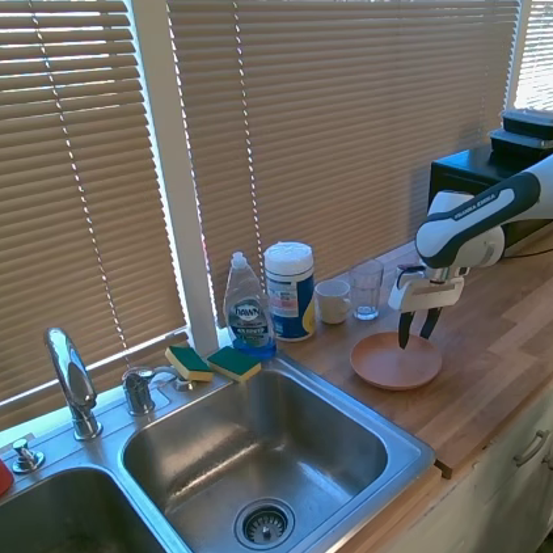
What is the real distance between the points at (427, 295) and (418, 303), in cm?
2.8
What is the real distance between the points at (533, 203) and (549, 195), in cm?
2.5
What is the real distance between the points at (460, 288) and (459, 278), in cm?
4.0
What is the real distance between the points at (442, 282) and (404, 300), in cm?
9.8
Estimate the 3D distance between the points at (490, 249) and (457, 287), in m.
0.205
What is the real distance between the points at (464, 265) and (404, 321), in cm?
20.6
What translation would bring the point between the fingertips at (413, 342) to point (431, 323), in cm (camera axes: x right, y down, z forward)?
4.1, -4.4, -0.4
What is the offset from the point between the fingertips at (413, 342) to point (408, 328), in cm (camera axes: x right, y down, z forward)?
-2.0, -3.5, -5.4
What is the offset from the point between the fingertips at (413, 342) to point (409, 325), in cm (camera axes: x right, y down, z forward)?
-1.7, -4.0, -5.5
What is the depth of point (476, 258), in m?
0.967
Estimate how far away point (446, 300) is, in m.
1.160
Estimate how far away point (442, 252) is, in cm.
92.2
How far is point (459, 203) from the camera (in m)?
1.015
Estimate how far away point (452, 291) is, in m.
1.161
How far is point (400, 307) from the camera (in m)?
1.068
